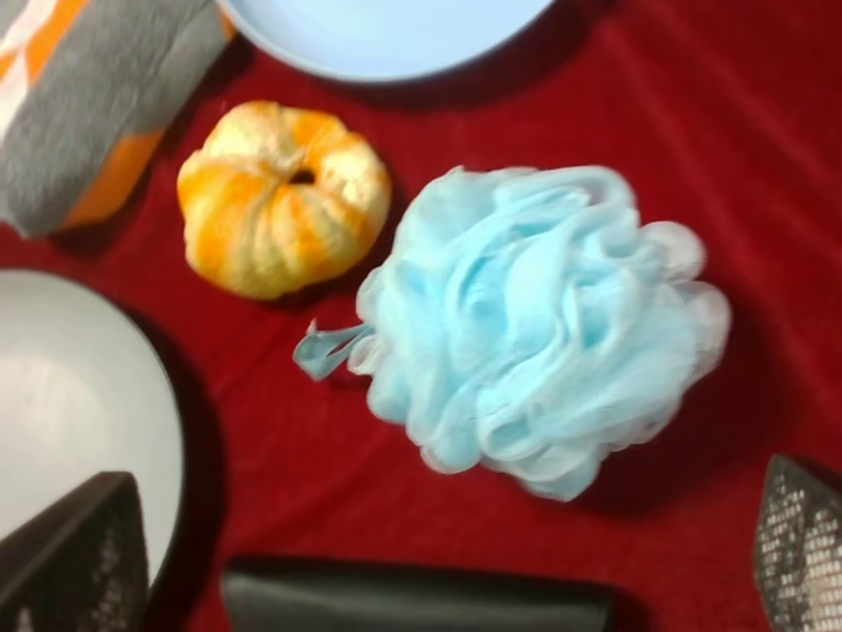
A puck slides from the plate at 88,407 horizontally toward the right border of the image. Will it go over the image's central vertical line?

yes

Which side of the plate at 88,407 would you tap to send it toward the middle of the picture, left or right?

left

